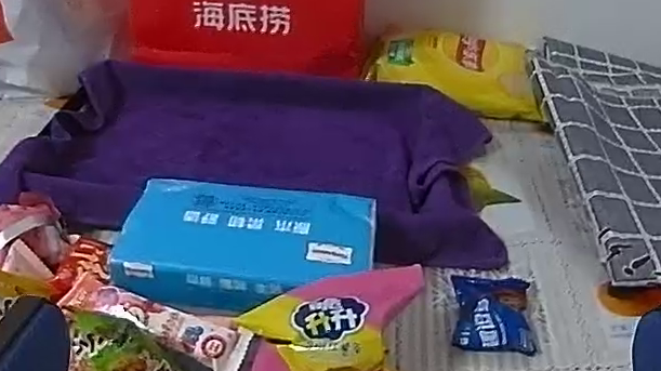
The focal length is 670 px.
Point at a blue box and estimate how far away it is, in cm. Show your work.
Location: (197, 243)
Edge pixels: (118, 238), (371, 260)
Size in pixels = √((371 - 118)² + (260 - 238)²) = 254 px
Actual size ≈ 15.2 cm
Distance from the camera = focal length · actual size / size in pixels = 670 · 15.2 / 254 = 40.1 cm
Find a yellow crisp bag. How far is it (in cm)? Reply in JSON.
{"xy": [479, 73], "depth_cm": 64.9}
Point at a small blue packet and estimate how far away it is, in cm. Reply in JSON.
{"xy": [491, 321], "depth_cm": 38.7}
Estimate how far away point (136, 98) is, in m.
0.631
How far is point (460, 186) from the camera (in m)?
0.497
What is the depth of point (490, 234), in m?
0.466
